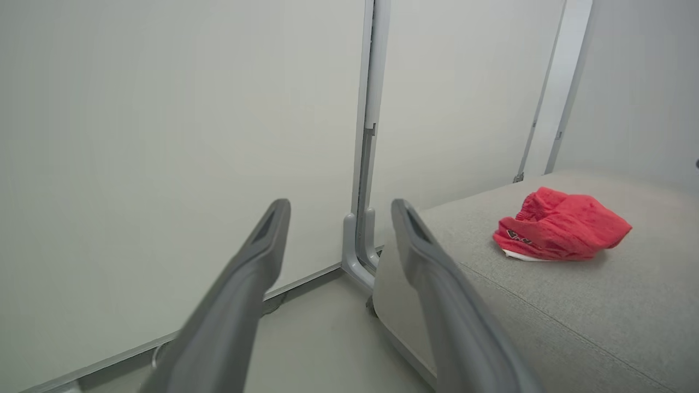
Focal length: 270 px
As far as I can tell, the spot at pixel (536,203) is seventeen inches from the camera.
When the spot at pixel (597,220) and the spot at pixel (329,256) are compared by camera distance, the farther is the spot at pixel (329,256).
Of the spot at pixel (544,274) and the spot at pixel (151,321), the camera is closer to the spot at pixel (544,274).
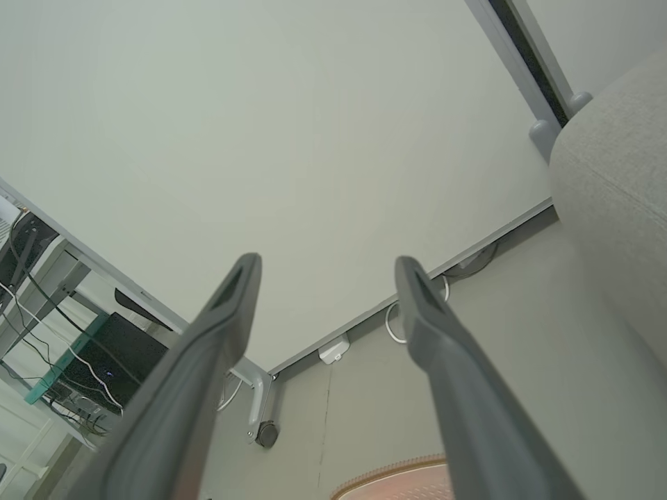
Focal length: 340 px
As far as I can tell, the spot at pixel (235,115) is twenty-six inches from the camera.
When the spot at pixel (345,409) and the spot at pixel (590,112) are compared by camera distance, the farther is the spot at pixel (345,409).
Of the spot at pixel (650,421) and the spot at pixel (206,209), the camera is closer to the spot at pixel (650,421).
